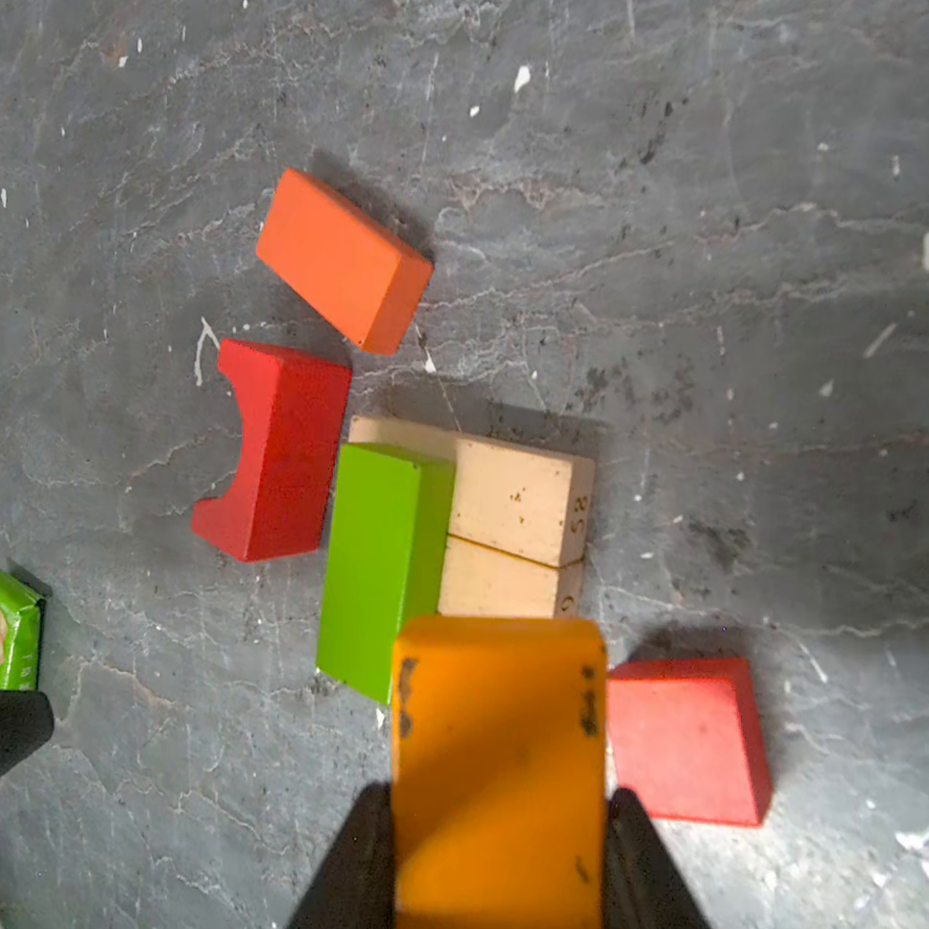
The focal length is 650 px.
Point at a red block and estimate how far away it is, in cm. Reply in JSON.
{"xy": [265, 521], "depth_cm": 19.9}
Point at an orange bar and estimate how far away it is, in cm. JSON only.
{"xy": [501, 684], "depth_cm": 8.6}
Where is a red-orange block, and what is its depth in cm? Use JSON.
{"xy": [328, 249], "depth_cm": 19.4}
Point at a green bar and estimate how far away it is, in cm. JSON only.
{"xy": [393, 505], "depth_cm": 16.4}
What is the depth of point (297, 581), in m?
0.228
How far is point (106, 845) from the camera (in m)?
0.301
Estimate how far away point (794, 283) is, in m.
0.140
